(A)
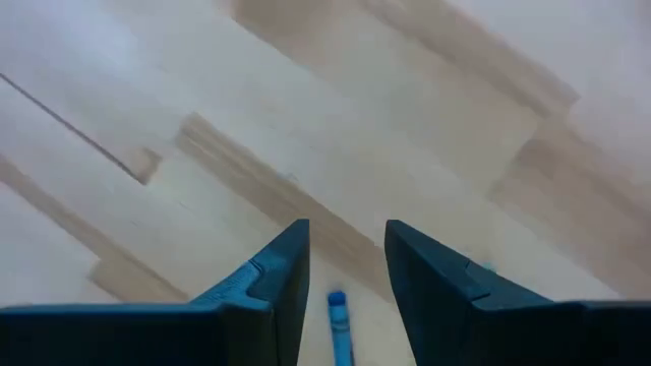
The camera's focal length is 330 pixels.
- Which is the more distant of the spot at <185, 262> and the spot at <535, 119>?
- The spot at <185, 262>
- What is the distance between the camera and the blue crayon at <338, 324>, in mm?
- 149 millimeters
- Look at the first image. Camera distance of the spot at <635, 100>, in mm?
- 132 millimeters
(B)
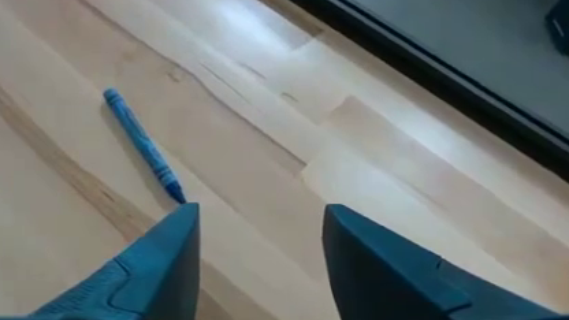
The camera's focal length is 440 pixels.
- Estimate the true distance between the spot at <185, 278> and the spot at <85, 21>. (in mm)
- 286 millimeters
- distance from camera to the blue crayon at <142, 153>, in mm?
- 252 millimeters
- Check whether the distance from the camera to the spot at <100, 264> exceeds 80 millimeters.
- Yes
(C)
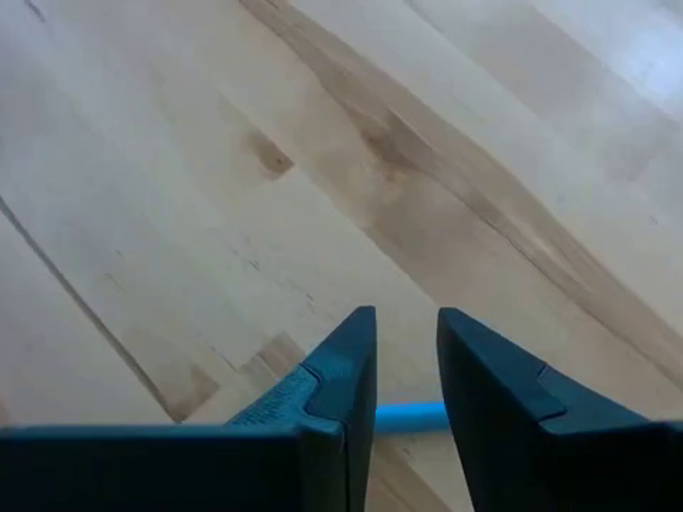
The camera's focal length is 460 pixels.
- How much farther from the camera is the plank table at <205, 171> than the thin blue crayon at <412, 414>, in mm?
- 29 millimeters
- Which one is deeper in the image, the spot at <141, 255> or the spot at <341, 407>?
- The spot at <141, 255>
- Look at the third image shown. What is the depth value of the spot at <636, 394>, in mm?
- 151 millimeters
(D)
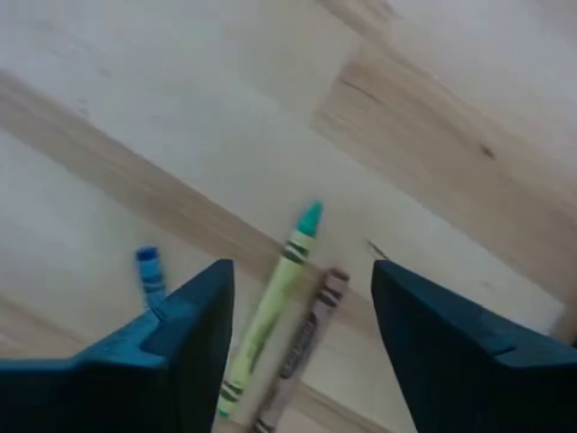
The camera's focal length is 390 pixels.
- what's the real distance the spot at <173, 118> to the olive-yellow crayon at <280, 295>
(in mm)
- 80 millimeters
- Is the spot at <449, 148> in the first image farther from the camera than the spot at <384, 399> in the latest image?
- No
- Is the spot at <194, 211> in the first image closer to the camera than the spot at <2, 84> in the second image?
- Yes
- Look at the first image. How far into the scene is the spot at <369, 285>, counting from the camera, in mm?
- 150 millimeters
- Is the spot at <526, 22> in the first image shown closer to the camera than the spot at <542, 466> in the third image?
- No
